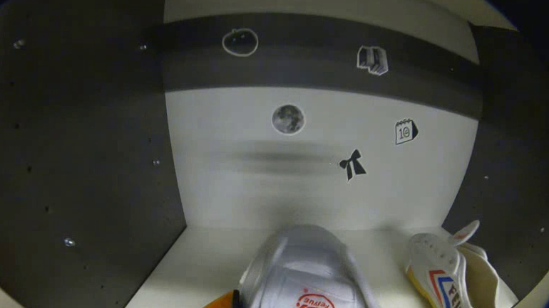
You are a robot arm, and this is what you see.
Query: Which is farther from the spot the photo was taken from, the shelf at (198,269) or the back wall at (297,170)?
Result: The farther one is the back wall.
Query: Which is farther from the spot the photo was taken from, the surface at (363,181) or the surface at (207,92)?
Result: The farther one is the surface at (363,181).
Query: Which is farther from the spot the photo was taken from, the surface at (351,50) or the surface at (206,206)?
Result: The farther one is the surface at (206,206).
